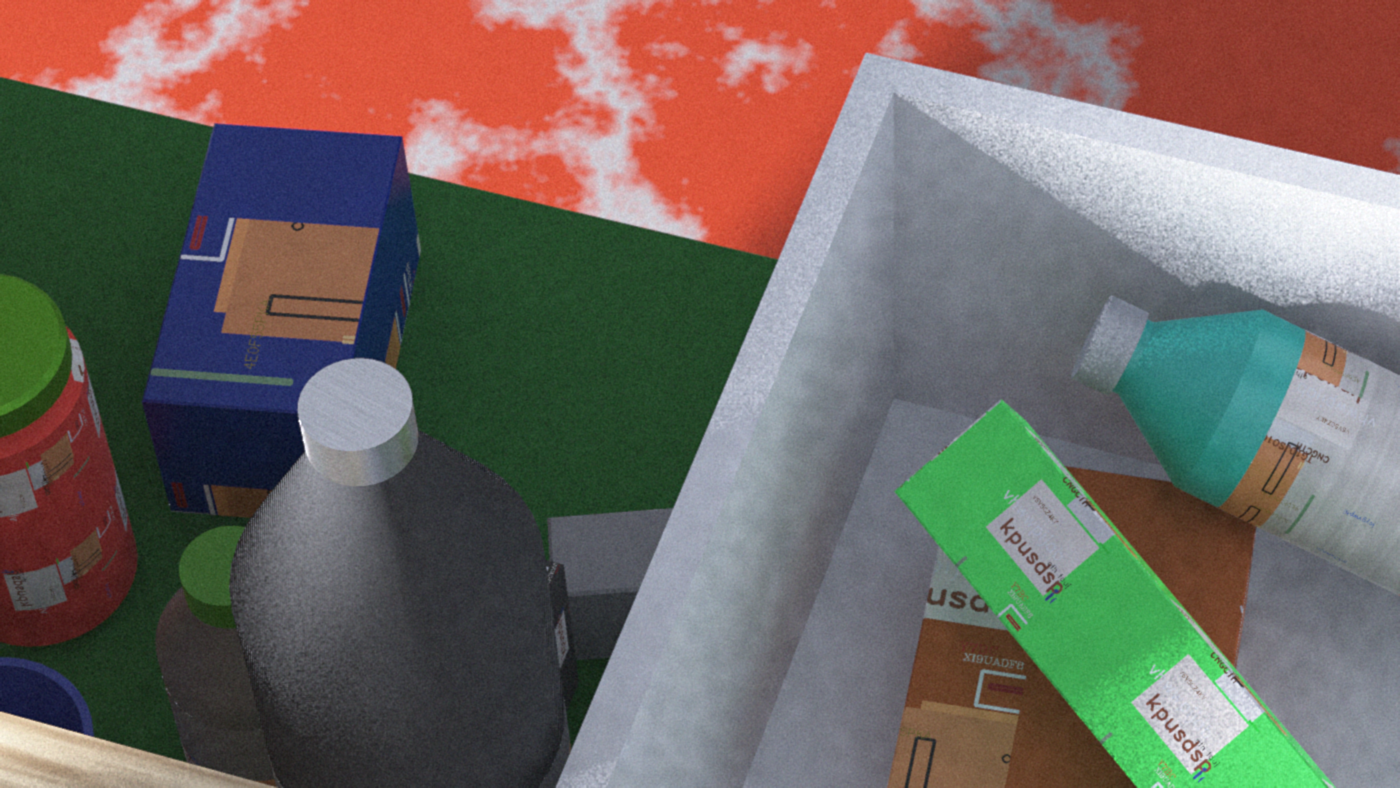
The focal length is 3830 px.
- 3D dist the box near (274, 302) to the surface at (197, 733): 18 centimeters
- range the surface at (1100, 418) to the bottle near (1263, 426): 14 centimeters
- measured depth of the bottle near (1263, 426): 121 centimeters
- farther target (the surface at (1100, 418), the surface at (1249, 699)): The surface at (1100, 418)
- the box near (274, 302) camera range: 133 centimeters
